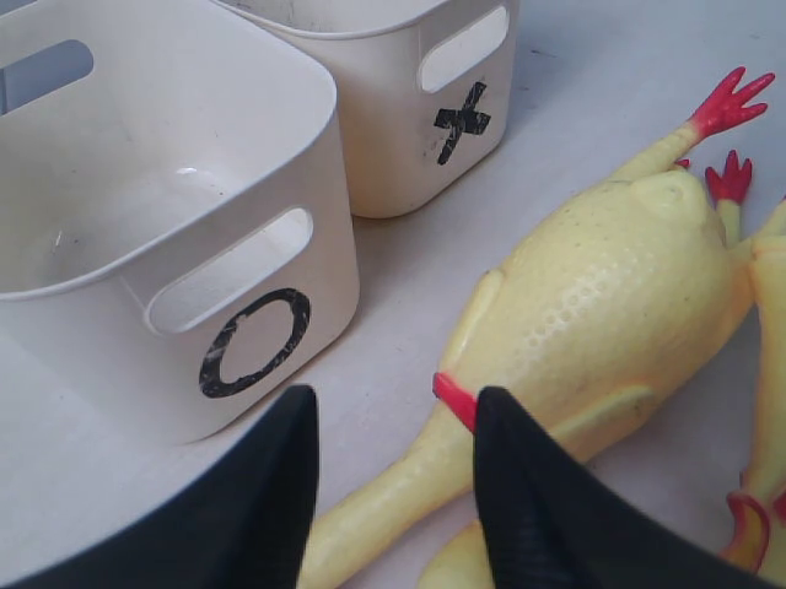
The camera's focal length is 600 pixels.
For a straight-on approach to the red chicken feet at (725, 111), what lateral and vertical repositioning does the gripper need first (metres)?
0.161 meters right and 0.039 meters up
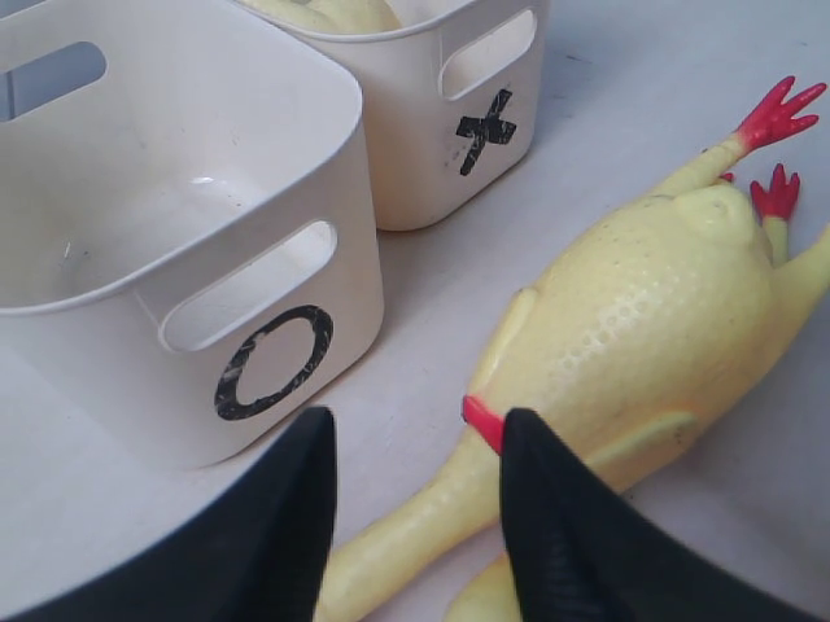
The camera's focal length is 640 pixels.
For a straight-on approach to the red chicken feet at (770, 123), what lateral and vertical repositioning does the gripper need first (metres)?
0.163 meters right and 0.036 meters up
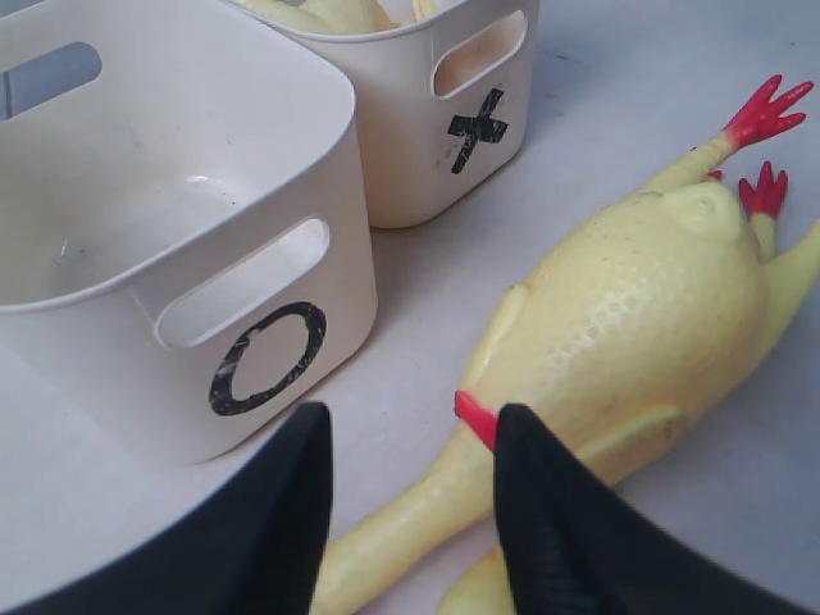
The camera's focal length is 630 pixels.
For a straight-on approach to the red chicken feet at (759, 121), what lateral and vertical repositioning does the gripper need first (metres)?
0.163 meters right and 0.037 meters up
